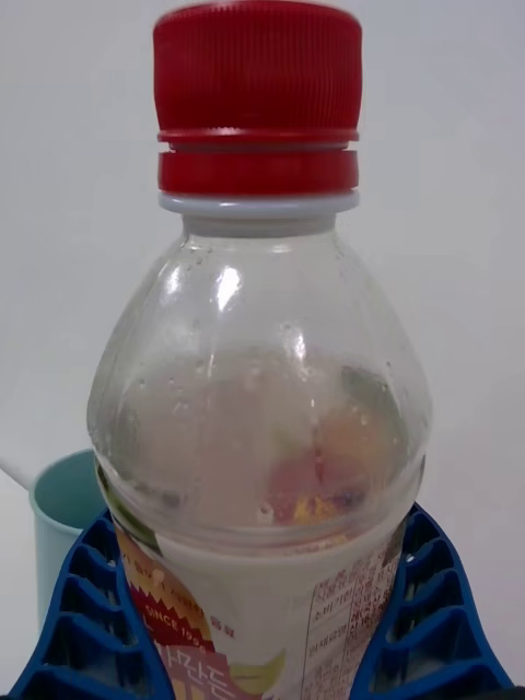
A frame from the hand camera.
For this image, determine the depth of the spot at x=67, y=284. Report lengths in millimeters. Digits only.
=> 629
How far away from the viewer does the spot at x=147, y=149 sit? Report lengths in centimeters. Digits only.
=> 49.5
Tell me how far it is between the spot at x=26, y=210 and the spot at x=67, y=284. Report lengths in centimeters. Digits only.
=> 16.1
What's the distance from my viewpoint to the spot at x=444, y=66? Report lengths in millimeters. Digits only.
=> 310
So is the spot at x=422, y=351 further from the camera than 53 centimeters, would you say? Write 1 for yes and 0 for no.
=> 0
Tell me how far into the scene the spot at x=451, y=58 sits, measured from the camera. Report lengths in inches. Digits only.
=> 12.1
